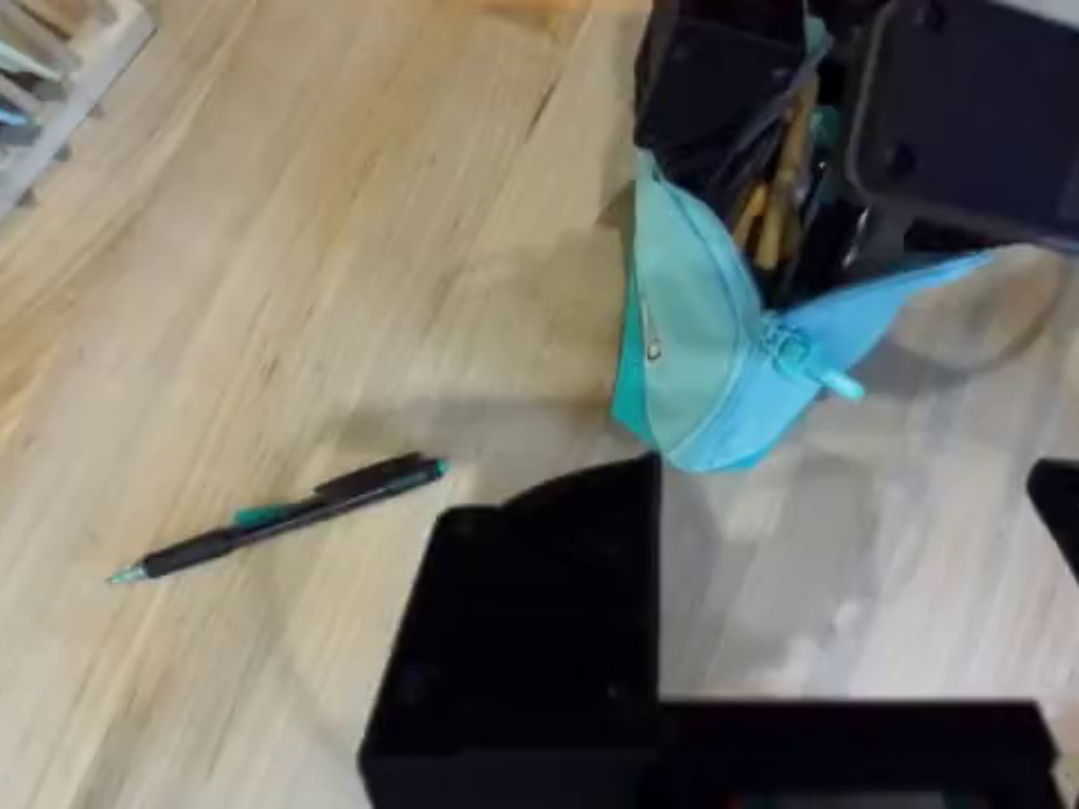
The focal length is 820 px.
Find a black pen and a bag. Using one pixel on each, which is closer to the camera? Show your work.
Black pen: pixel (372, 484), depth ≈ 36.2 cm
Bag: pixel (731, 362), depth ≈ 32.6 cm
Comparison: 32.6 < 36.2
Answer: bag
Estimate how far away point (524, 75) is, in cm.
39.8
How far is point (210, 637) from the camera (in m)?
0.354
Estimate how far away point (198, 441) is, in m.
0.361
